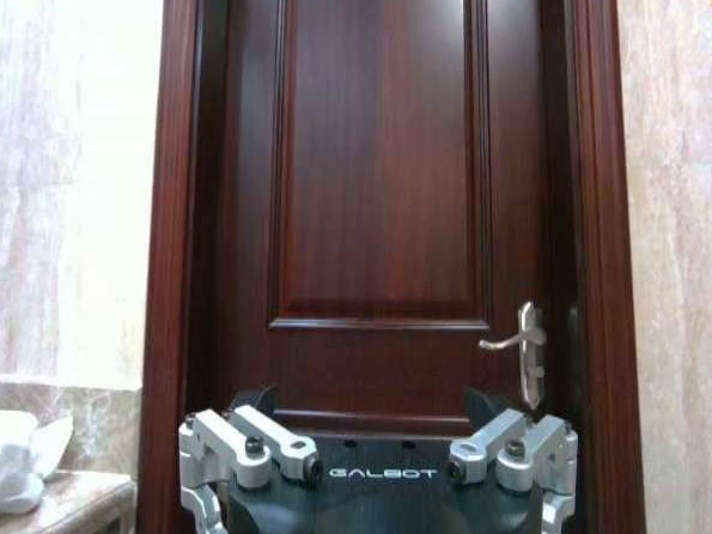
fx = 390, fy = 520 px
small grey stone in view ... false
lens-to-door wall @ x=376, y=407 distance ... 770 mm
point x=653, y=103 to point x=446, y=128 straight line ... 346 mm
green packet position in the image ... green packet not found
